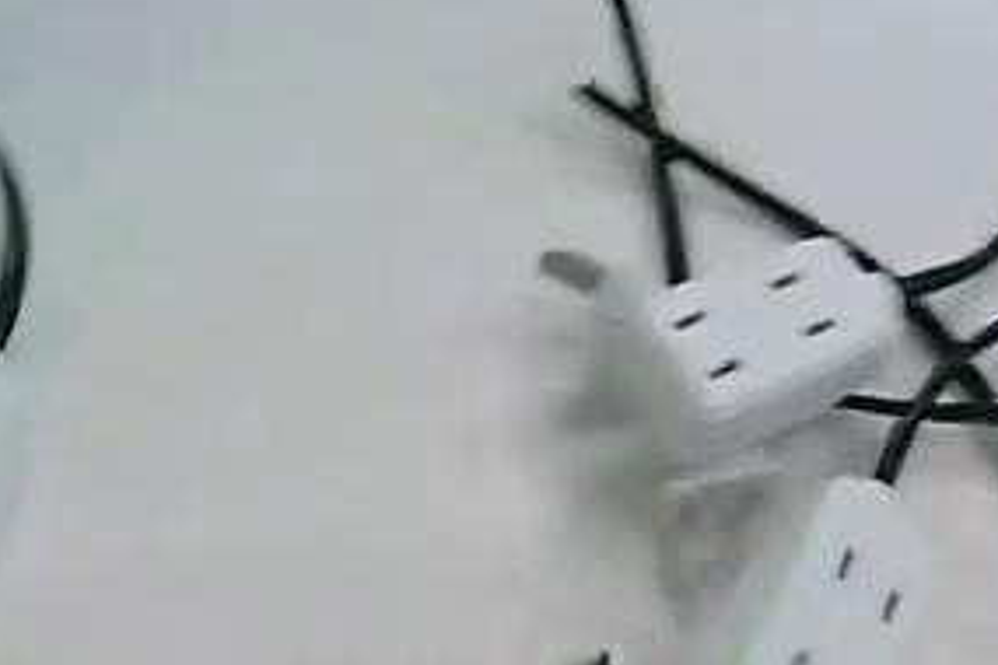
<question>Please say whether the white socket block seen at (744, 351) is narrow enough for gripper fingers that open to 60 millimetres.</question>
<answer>Yes.</answer>
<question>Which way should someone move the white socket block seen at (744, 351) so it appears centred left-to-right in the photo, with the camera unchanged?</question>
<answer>Left.</answer>
